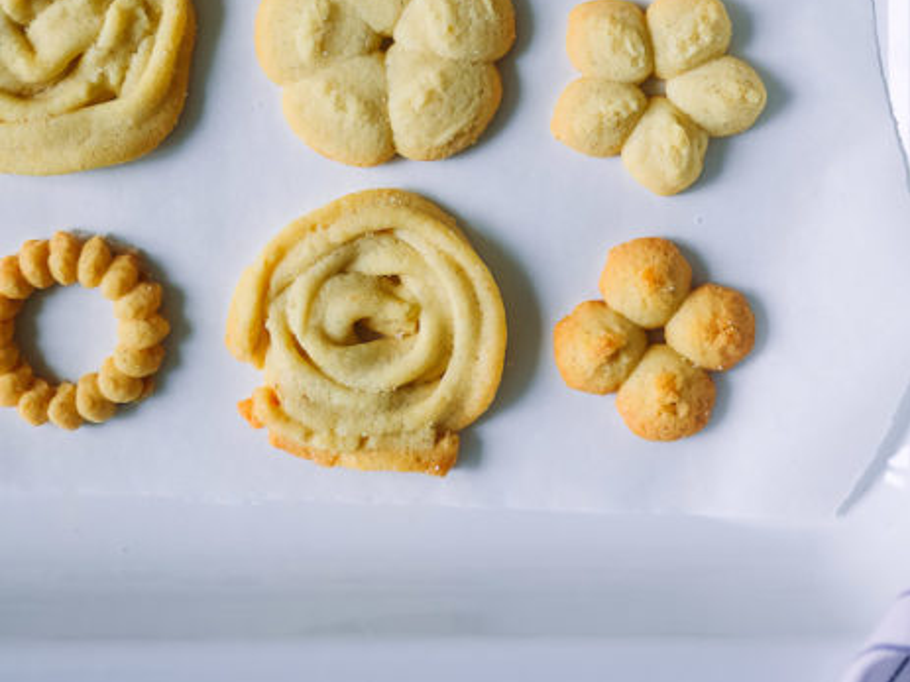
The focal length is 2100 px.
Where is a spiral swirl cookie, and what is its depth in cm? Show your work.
Pixel: (368, 335)
Endpoints: (368, 466), (370, 189)
Apparent size = √((370 − 368)² + (466 − 189)²) = 277 px
True size ≈ 5.7 cm
Distance from the camera = focal length × true size / apparent size = 2100 × 5.7 / 277 = 43.2 cm
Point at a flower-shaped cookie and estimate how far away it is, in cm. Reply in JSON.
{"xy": [388, 40], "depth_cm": 43.4}
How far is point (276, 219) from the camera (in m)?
0.435
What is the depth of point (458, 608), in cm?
43.4
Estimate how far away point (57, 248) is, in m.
0.426
